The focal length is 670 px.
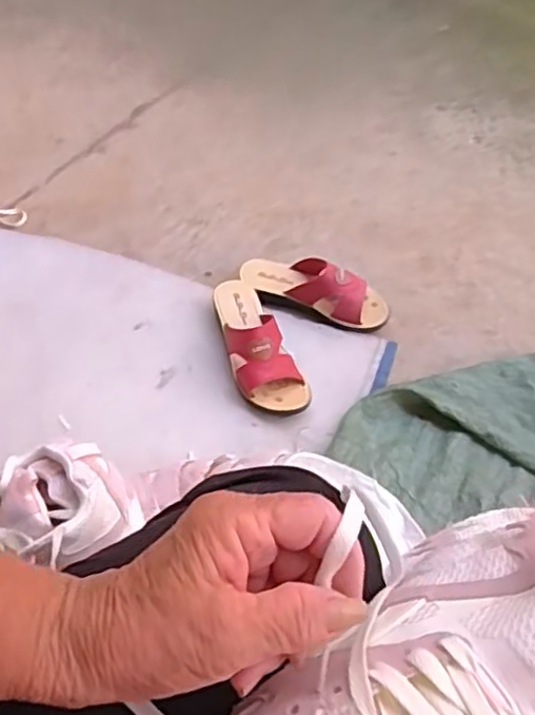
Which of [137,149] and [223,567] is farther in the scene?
[137,149]

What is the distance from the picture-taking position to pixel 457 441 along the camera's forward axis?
0.897 m

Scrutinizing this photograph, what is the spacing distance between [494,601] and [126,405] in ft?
2.238

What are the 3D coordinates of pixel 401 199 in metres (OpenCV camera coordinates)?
(0.241, -0.283, 1.194)

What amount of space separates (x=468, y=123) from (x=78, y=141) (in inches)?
29.96

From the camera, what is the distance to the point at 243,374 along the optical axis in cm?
87.8

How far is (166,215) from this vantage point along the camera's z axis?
1120 millimetres

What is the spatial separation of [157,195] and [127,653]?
999 millimetres

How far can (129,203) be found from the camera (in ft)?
3.704

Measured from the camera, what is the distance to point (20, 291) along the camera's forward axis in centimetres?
102.5

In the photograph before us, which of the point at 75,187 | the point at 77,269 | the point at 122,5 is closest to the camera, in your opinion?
the point at 77,269

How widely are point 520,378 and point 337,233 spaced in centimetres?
38.4

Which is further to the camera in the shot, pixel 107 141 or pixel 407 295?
pixel 107 141

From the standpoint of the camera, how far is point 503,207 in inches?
46.82

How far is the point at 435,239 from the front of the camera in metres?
1.134

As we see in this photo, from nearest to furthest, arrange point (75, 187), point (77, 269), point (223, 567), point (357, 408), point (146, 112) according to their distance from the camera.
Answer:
1. point (223, 567)
2. point (357, 408)
3. point (77, 269)
4. point (75, 187)
5. point (146, 112)

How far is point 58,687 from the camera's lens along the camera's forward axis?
0.780ft

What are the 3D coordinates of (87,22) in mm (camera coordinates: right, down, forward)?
(-396, -737, 1465)

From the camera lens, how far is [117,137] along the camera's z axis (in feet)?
4.073

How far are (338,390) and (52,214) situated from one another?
1.848 ft

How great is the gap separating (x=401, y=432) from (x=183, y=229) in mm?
493

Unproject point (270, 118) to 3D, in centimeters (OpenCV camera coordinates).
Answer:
(0.5, -45.4, 126.5)
